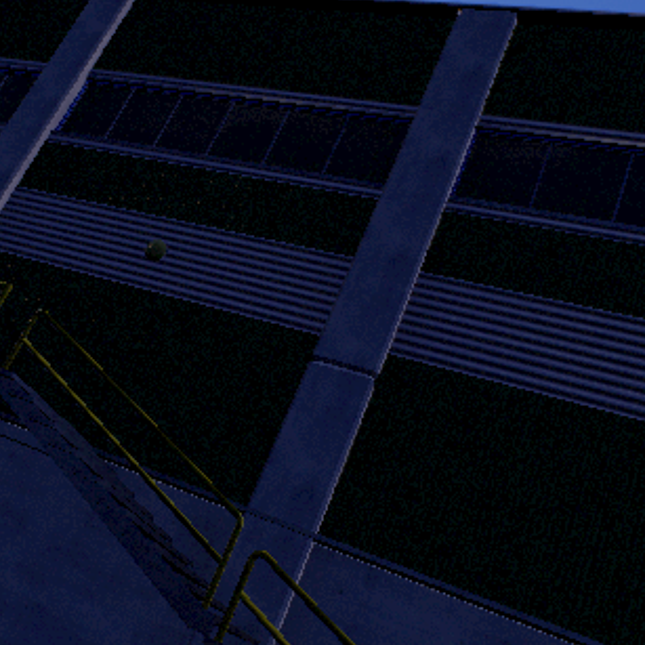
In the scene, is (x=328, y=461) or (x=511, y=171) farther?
(x=511, y=171)

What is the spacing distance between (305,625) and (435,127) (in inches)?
325

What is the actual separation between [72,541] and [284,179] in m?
7.09

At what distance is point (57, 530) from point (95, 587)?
1079mm

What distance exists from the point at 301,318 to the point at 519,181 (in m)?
4.15

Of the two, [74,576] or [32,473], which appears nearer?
[74,576]

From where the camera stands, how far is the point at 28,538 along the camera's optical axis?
9.13 metres

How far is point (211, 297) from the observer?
1108 centimetres

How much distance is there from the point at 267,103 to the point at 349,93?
4.98 feet

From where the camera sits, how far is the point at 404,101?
12856 mm

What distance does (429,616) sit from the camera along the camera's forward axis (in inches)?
328

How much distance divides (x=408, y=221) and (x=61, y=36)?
31.2 ft

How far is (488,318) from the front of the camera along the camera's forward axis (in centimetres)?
1046

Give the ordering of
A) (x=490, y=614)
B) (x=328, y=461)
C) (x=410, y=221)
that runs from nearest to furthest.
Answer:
(x=490, y=614) → (x=328, y=461) → (x=410, y=221)

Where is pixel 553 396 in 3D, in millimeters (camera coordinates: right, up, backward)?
(2986, -1044, -9751)

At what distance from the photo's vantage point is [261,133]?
13.0m

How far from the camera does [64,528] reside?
361 inches

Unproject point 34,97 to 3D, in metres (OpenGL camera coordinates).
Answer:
(-6.10, 4.73, -13.85)

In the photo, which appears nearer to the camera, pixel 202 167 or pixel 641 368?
pixel 641 368

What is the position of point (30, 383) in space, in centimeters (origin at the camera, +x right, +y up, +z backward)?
(-489, -100, -1052)

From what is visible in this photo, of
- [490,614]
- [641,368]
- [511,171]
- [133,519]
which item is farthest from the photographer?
[511,171]

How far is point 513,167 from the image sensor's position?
12010 millimetres

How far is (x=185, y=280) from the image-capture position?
37.1 feet
